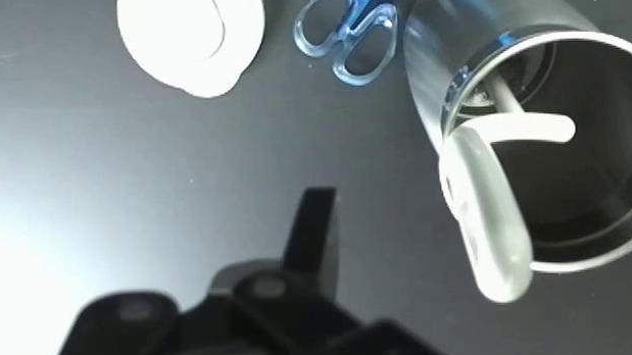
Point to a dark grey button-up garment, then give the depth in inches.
not in this picture
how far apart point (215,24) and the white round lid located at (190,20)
~0.6 in
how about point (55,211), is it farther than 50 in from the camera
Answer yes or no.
no
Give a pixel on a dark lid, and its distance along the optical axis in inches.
not in view
